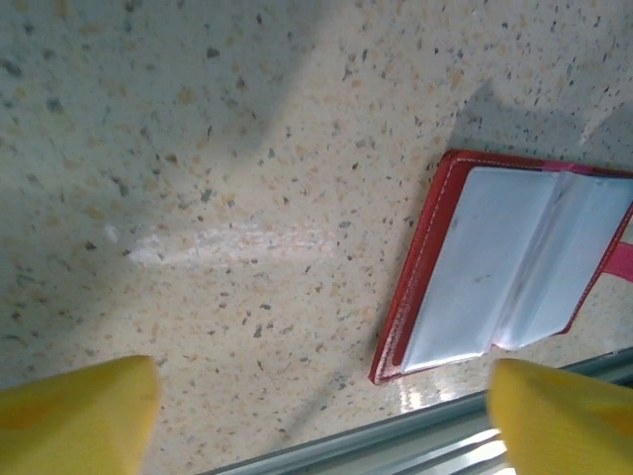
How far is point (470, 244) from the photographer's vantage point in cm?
15.0

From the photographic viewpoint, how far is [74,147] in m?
0.085

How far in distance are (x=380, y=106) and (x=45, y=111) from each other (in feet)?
0.279

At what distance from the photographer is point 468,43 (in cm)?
12.0

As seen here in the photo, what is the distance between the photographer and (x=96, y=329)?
0.106 m

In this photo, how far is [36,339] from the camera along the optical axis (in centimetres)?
9.9

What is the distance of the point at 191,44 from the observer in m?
0.086

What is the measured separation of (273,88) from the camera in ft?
0.325

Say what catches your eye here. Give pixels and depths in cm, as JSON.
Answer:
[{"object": "card holder", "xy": [505, 267], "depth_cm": 16.8}]

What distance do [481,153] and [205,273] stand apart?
102mm

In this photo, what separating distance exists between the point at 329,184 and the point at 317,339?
63mm

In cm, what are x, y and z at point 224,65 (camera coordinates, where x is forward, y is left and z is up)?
(9.1, 2.2, 4.1)

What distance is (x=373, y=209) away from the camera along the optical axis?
13.2 centimetres

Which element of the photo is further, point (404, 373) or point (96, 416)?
point (404, 373)

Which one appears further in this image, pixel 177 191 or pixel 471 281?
pixel 471 281

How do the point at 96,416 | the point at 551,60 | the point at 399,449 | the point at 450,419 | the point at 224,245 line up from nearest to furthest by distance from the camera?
1. the point at 96,416
2. the point at 224,245
3. the point at 551,60
4. the point at 399,449
5. the point at 450,419

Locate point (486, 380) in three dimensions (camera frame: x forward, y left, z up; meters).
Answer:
(0.234, -0.104, -0.088)

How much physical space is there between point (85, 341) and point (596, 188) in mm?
211
